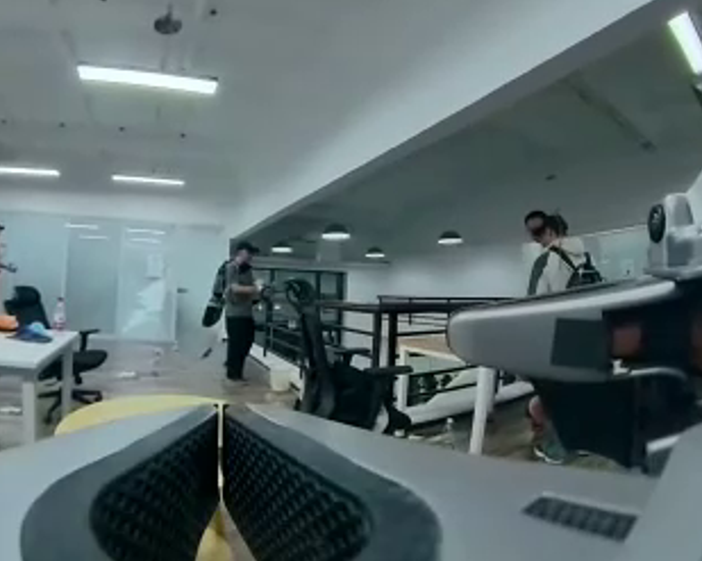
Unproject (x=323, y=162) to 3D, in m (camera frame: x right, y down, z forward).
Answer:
(-0.235, -1.201, 3.442)

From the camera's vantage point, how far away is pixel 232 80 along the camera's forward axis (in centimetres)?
367.9

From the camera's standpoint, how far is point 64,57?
2435 millimetres

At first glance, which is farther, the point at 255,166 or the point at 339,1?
the point at 255,166

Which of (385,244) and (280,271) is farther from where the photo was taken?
(385,244)

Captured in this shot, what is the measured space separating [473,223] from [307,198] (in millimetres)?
4964

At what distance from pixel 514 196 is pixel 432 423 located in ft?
18.865

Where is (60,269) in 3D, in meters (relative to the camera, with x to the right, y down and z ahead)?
(-5.040, -0.078, 4.616)

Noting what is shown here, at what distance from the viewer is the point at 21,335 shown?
1238 mm

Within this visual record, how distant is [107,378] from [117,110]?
384.8 centimetres

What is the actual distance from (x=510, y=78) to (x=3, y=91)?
5.702 meters

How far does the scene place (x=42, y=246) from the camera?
14.443 ft

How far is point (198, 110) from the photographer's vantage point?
427.2 cm

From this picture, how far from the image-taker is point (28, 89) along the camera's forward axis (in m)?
2.763

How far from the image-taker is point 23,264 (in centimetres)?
422.5

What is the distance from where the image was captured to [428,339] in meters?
2.899

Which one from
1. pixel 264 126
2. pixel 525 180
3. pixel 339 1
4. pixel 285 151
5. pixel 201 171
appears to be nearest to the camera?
pixel 339 1

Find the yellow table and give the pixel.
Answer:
(130, 412)
